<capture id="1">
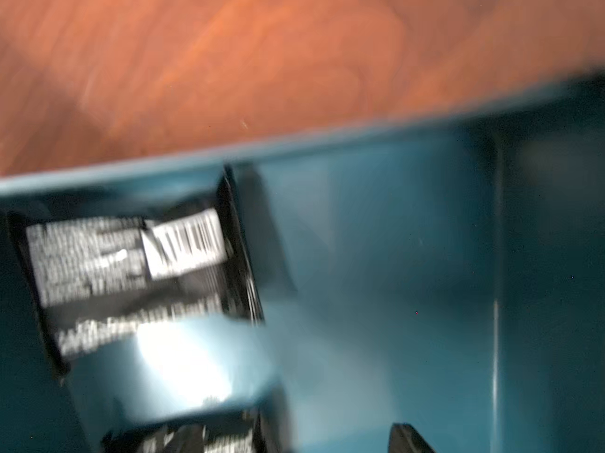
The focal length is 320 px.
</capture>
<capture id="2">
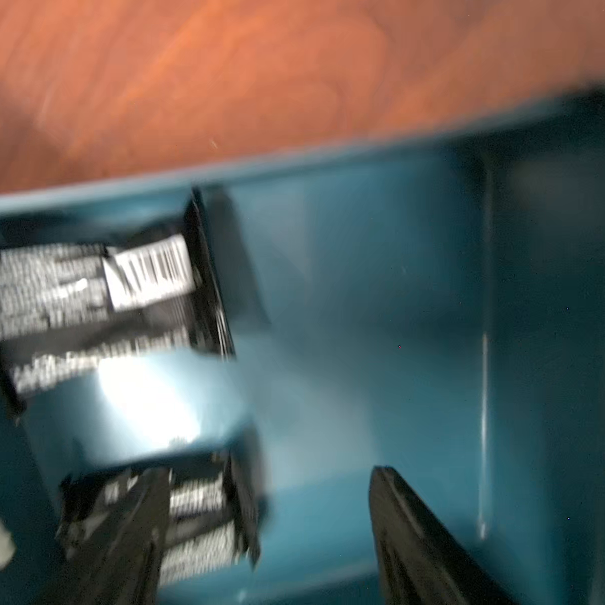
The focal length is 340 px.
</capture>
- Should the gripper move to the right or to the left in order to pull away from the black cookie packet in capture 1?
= right
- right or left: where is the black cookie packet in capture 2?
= left
